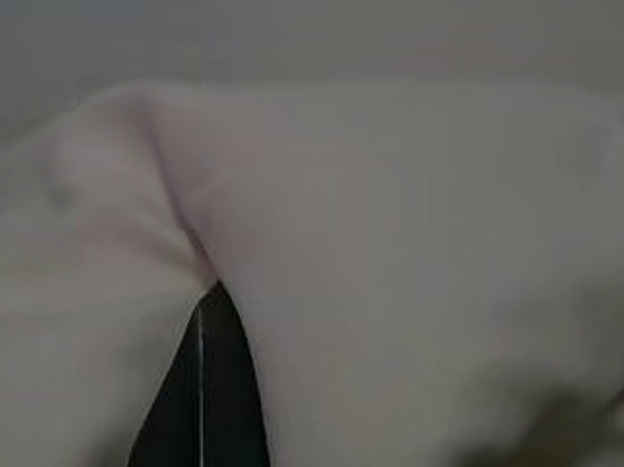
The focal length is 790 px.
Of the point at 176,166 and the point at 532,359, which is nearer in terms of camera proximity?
the point at 532,359

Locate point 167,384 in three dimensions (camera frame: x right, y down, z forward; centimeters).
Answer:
(-1.4, 1.5, 7.6)

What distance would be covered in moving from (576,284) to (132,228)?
0.067 m

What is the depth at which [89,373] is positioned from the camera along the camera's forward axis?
0.356ft

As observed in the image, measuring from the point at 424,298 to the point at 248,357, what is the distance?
0.021 metres

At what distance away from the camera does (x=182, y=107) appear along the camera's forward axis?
0.420ft

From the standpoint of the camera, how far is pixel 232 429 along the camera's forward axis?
0.072 metres

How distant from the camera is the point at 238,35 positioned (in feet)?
2.795

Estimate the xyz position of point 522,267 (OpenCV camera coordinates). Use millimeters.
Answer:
(25, 4, 100)

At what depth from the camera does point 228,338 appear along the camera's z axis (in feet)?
0.261

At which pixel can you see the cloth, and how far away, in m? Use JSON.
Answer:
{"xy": [395, 278], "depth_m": 0.088}

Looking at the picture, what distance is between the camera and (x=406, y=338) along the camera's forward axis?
0.268 feet

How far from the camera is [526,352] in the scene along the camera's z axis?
8.8cm

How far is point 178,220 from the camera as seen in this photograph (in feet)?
0.409

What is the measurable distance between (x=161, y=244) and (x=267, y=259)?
0.127 ft

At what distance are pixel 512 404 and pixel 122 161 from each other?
0.267 ft

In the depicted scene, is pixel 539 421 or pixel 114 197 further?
pixel 114 197

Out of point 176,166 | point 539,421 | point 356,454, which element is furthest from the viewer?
point 176,166
